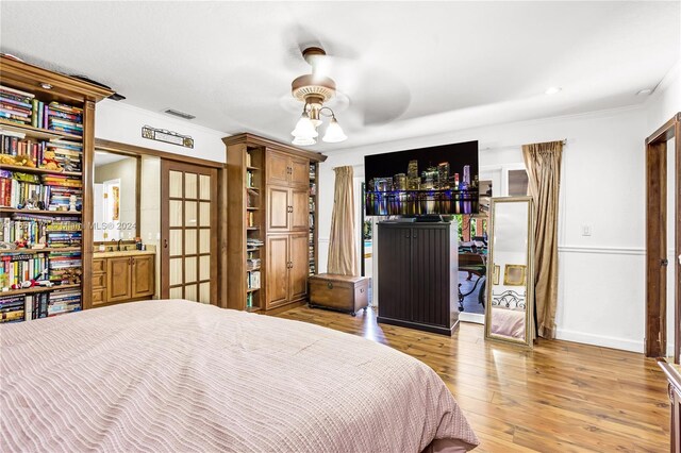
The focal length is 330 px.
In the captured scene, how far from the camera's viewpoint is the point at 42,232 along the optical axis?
249 centimetres

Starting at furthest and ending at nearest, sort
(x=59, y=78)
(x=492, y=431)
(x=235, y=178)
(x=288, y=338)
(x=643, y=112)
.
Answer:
(x=235, y=178)
(x=643, y=112)
(x=59, y=78)
(x=492, y=431)
(x=288, y=338)

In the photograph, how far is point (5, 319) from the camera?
235cm

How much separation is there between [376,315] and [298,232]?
161cm

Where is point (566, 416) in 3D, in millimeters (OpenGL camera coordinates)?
(1417, -1190, -2057)

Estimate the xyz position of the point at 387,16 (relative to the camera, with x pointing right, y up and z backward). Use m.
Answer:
(0.26, 1.16, -1.81)

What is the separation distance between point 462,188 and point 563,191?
1.03 meters

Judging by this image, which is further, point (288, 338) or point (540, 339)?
point (540, 339)

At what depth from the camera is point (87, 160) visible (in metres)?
2.59

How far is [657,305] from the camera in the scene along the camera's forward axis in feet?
9.73

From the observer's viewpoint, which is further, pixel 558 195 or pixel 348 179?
pixel 348 179

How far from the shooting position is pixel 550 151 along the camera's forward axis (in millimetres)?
3453

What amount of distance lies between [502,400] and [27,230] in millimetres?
3616

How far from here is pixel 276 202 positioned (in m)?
4.41

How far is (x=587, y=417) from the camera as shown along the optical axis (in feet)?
6.72

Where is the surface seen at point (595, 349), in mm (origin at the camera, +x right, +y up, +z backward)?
(2488, -1200, -3205)

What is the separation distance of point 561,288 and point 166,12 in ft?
13.5

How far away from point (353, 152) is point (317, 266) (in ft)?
6.07

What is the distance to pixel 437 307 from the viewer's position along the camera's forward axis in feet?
11.8

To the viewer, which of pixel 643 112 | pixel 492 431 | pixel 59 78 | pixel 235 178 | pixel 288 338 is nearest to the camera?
pixel 288 338

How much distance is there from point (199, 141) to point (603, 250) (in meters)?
4.54

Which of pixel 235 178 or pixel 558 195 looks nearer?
pixel 558 195

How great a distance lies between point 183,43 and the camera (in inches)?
82.0
